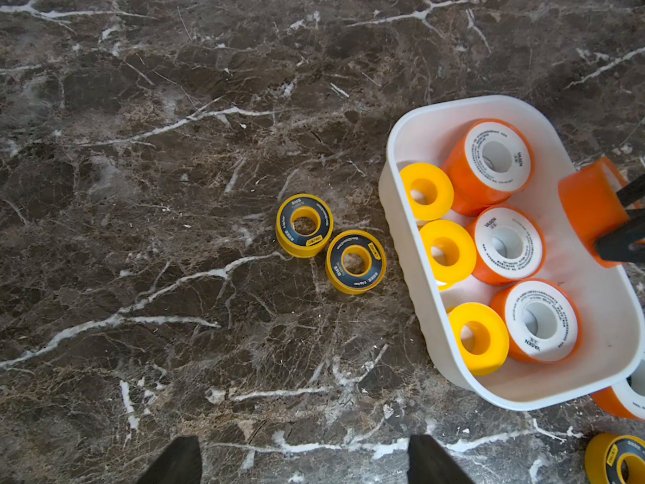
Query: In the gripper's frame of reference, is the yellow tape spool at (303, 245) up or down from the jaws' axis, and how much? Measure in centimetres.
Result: Down by 2.2 cm
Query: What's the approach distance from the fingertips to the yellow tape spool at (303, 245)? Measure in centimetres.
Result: 20.7 cm
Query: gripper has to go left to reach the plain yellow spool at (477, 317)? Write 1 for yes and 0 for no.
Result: 0
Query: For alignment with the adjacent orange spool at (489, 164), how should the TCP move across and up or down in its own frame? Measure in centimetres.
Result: Right by 18.3 cm and up by 3.9 cm
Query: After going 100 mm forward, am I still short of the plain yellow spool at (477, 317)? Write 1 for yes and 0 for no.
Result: 1
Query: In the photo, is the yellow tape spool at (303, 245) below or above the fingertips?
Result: Above
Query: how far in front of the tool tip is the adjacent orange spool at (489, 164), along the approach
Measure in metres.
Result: 0.254 m
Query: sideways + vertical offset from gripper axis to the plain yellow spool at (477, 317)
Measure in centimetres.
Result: Right by 15.4 cm and down by 6.8 cm
